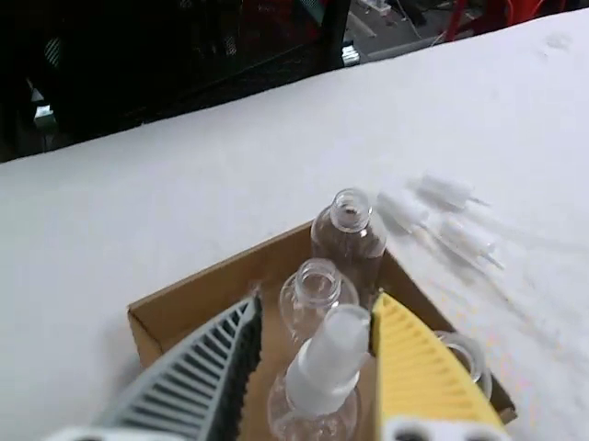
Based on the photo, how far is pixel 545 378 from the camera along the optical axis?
254 millimetres

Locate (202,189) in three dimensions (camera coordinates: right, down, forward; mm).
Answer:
(-68, -23, 325)

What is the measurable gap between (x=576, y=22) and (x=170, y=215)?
17.60 inches

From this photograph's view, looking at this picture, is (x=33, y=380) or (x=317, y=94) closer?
(x=33, y=380)

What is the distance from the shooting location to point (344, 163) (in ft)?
1.101

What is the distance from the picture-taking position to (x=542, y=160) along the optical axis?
1.100 ft

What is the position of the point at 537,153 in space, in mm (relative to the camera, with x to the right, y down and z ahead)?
(200, -52, 338)

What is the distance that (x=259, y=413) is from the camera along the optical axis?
0.823ft

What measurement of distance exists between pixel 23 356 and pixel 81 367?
39mm

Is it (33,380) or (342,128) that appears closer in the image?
(33,380)

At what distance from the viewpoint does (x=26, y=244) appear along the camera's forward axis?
0.306 metres

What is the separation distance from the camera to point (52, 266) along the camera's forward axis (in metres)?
0.296

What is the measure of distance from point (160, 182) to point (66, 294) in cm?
10.5

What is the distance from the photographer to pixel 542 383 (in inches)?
9.96

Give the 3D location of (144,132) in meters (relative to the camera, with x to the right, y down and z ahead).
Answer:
(-0.123, -0.073, 0.357)

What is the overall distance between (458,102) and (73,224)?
332mm

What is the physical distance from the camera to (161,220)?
31.2 centimetres

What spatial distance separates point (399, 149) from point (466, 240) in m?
0.091

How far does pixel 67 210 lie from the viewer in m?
0.318

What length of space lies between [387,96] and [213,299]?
23.4 cm
